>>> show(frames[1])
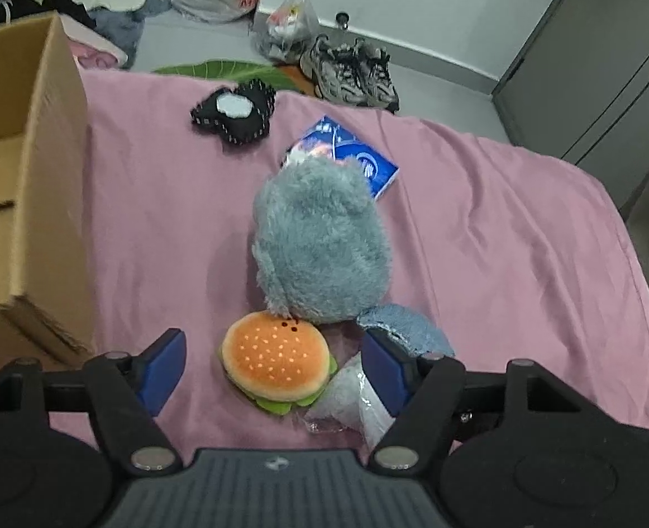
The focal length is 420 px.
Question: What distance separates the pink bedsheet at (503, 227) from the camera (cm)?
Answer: 33.7 centimeters

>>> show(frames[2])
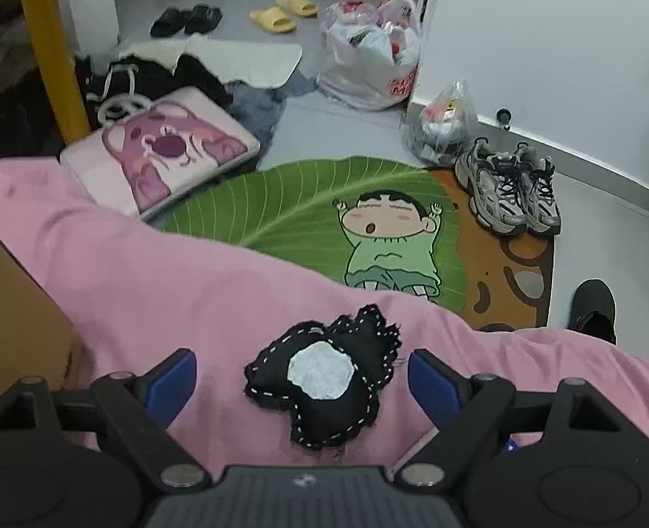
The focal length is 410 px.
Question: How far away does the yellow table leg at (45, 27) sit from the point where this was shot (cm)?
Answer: 56.7 centimeters

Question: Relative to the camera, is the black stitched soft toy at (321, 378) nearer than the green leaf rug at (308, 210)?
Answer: Yes

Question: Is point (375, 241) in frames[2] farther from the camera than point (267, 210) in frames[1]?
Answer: Yes

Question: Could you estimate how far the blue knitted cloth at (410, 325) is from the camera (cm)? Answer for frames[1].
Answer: 21.6 centimeters

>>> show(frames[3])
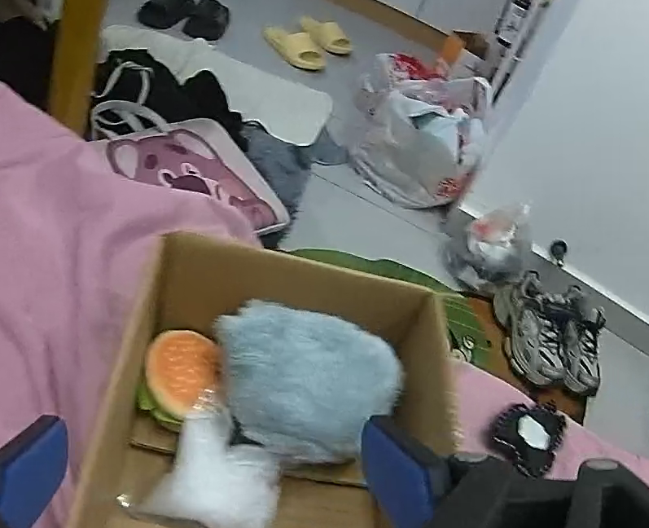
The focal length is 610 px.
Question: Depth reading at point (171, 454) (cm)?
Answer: 30.8 centimeters

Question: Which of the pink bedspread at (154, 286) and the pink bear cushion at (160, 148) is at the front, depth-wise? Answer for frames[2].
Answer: The pink bedspread

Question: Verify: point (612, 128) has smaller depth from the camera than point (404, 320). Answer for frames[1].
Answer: No

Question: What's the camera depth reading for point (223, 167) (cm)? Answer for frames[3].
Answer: 112.2 centimeters

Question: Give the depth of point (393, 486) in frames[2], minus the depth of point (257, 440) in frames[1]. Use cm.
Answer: -14.5 centimeters

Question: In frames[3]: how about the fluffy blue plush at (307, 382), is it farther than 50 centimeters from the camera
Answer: No

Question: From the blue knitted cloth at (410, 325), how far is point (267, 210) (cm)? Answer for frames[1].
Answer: 9.5 centimeters

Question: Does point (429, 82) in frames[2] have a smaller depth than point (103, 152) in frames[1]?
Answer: No

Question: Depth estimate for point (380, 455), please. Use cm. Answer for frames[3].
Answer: 13.2 centimeters

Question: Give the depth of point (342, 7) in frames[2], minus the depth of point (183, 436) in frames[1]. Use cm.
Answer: 103.0 centimeters

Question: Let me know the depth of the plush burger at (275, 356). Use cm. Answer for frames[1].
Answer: 20.6 centimeters

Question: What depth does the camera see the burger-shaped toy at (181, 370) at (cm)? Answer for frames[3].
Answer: 31.2 centimeters

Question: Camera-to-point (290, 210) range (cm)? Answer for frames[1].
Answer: 19.5 centimeters

